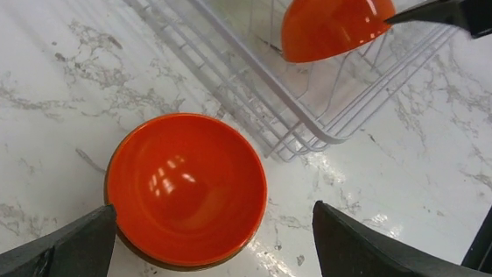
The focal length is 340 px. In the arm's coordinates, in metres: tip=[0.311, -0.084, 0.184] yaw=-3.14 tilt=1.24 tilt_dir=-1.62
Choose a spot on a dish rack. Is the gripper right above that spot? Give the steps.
Dish rack: at (298, 109)
Going straight down, the gripper lands at: (191, 246)
Offset right in the picture: about 0.071 m
Offset up in the picture: about 0.093 m
Picture right, in the arm's axes = (cos(yaw), sin(yaw)) = (cos(-3.14), sin(-3.14)) = (-1.000, -0.002)
Picture up, in the arm's axes = (-sin(yaw), cos(yaw)) = (0.002, -1.000)
Move = offset right * picture right + offset up * picture up = 0.071 * (-1.000, -0.002) + 0.093 * (0.002, -1.000) = (-0.071, -0.093) m
Goal = tip + move = (0.311, -0.084) + (-0.071, -0.093) = (0.240, -0.177) m
Length of the move = sqrt((-0.071)^2 + (-0.093)^2) = 0.117 m
Lined up (within 0.02 m)? 0.117 >= 0.02, so no
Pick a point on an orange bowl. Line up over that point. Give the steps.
Orange bowl: at (186, 181)
Going straight down, the gripper lands at: (191, 246)
Offset right in the picture: about -0.005 m
Offset up in the picture: about 0.053 m
Picture right, in the arm's axes = (cos(yaw), sin(yaw)) = (cos(-3.14), sin(-3.14)) = (-1.000, -0.002)
Picture up, in the arm's axes = (-sin(yaw), cos(yaw)) = (0.002, -1.000)
Move = offset right * picture right + offset up * picture up = -0.005 * (-1.000, -0.002) + 0.053 * (0.002, -1.000) = (0.005, -0.053) m
Goal = tip + move = (0.311, -0.084) + (0.005, -0.053) = (0.316, -0.137) m
Length of the move = sqrt(0.005^2 + (-0.053)^2) = 0.053 m
Lined up before the move (within 0.02 m)? 0.053 >= 0.02, so no
